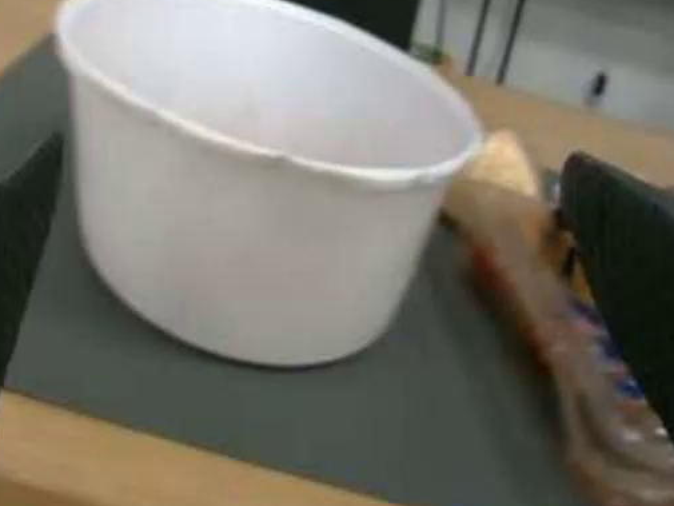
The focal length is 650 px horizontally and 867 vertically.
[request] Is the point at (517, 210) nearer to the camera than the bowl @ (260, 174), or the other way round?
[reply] the bowl @ (260, 174)
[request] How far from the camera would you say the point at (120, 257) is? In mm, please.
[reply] 304 mm
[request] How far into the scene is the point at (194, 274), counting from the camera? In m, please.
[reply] 0.293 m
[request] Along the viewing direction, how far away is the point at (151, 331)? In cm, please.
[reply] 31.6 cm
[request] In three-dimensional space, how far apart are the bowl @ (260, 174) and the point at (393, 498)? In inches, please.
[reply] 4.6 in
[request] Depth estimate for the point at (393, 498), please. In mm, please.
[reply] 288 mm
